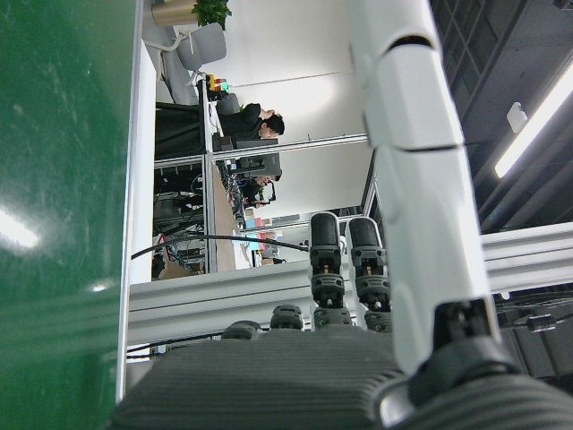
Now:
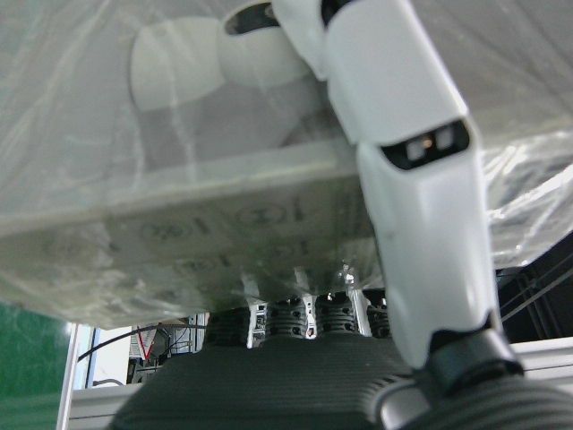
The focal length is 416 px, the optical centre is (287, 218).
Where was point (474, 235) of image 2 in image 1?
moved
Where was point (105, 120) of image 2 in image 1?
out of view
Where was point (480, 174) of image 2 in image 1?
moved
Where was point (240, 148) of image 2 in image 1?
out of view
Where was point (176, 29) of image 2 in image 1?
out of view
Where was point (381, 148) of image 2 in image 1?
moved
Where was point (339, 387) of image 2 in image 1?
moved
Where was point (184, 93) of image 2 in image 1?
out of view
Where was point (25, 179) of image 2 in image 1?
out of view
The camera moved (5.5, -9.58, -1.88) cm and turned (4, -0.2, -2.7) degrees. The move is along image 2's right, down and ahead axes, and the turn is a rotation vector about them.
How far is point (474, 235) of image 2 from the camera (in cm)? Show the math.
Same point in image 1: it moved, so can't triangulate
Depth by eye ≈ 6.7 cm
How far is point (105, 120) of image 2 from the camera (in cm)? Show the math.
Same point in image 1: out of view, so can't triangulate
Depth by eye ≈ 9.1 cm
